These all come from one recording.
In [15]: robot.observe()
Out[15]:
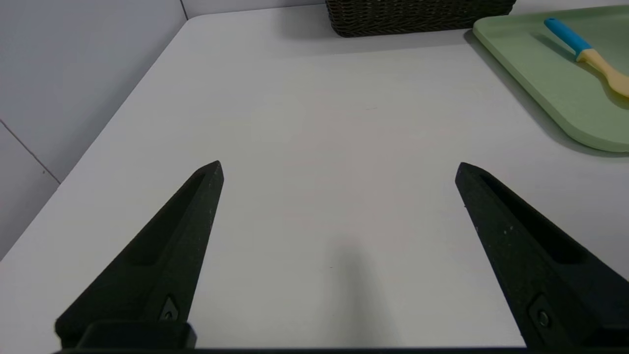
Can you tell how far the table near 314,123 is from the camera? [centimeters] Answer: 30.5 centimetres.
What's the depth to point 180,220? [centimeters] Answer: 8.7 centimetres.
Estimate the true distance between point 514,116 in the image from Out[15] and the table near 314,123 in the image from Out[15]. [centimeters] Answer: 18.1 centimetres.
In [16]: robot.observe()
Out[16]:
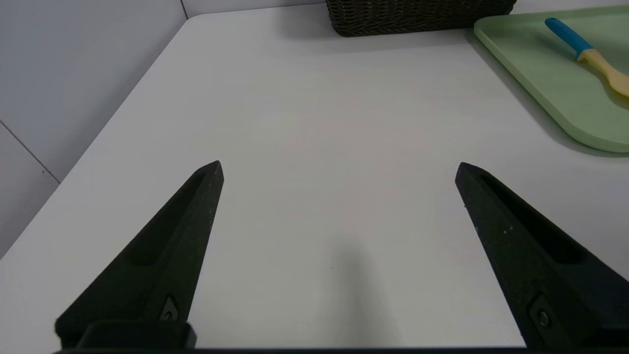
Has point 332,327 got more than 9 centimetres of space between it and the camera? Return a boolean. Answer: True
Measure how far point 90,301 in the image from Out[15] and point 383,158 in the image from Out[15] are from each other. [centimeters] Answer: 22.6 centimetres.
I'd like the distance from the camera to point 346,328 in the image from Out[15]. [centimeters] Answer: 17.0 centimetres.
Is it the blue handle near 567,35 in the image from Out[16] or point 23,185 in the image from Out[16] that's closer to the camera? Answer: Point 23,185 in the image from Out[16].
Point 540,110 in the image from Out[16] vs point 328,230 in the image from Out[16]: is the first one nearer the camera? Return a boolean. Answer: False
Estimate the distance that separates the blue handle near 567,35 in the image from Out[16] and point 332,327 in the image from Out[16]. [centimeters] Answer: 40.3 centimetres.
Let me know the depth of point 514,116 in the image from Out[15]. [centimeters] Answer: 28.4 centimetres.
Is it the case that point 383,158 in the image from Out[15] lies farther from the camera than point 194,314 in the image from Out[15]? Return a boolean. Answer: True
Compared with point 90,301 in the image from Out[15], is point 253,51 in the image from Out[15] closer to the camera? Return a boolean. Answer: False
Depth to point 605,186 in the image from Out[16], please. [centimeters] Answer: 22.0 centimetres.
